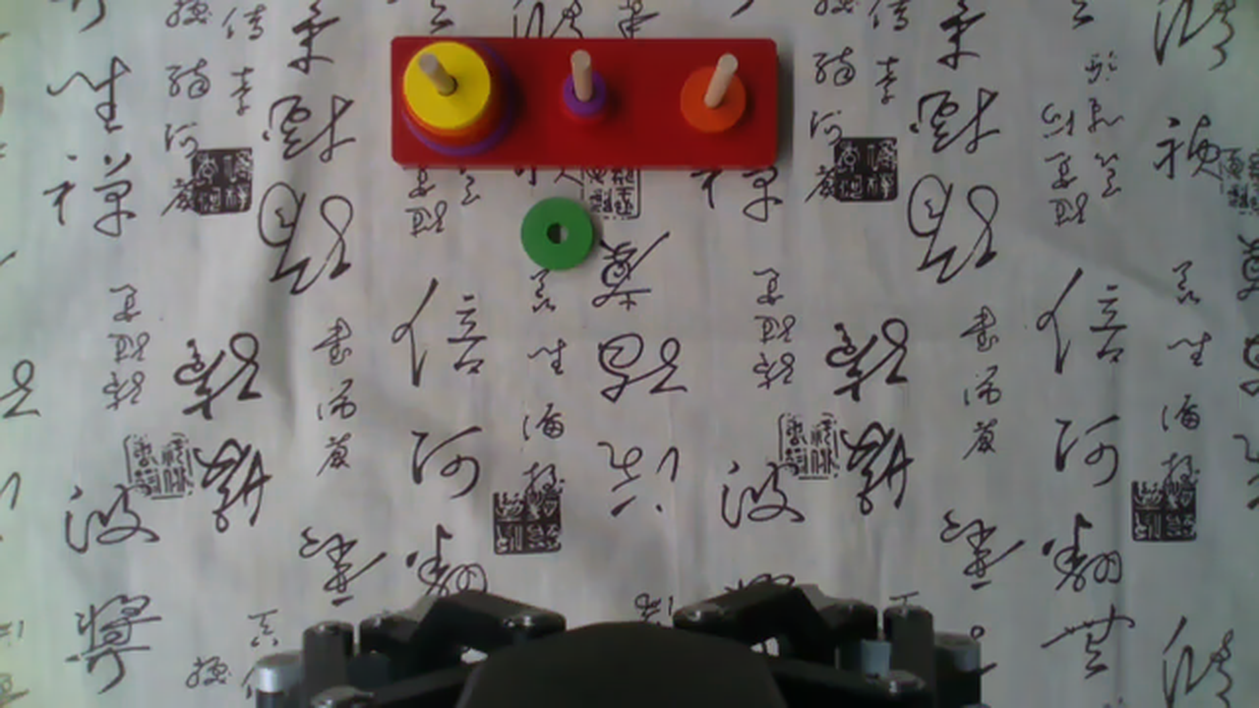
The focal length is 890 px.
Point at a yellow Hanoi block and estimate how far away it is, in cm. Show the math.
Pixel: (453, 111)
Edge pixels: (418, 117), (479, 56)
Size in the image = √((479 − 418)² + (117 − 56)²) = 86 px
Physical size ≈ 3.8 cm
Distance = focal length × physical size / size in the image = 890 × 3.8 / 86 = 39.3 cm
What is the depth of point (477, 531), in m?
0.421
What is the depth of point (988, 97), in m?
0.430
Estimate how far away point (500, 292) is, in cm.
42.6
